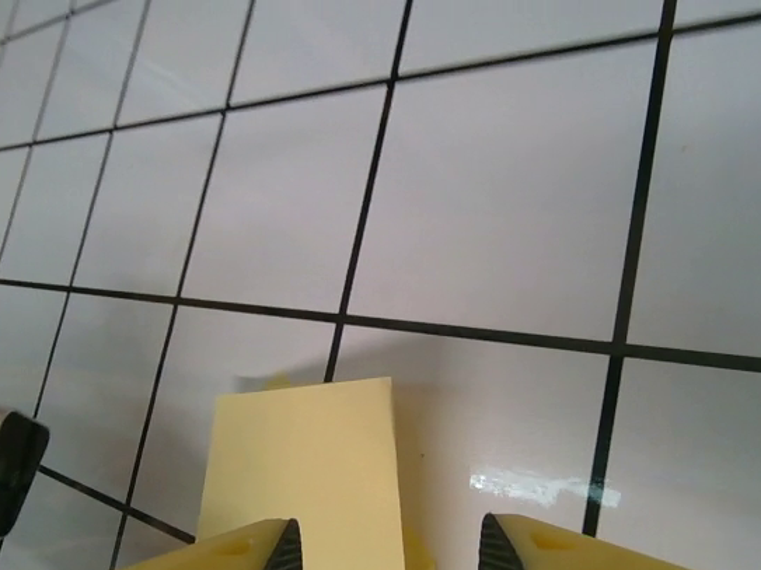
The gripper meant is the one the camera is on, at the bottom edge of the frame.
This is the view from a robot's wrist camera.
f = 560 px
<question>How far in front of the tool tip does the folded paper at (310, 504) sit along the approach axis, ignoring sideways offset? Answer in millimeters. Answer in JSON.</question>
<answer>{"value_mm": 72}</answer>
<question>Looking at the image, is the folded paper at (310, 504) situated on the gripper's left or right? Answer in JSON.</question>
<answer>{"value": "left"}</answer>
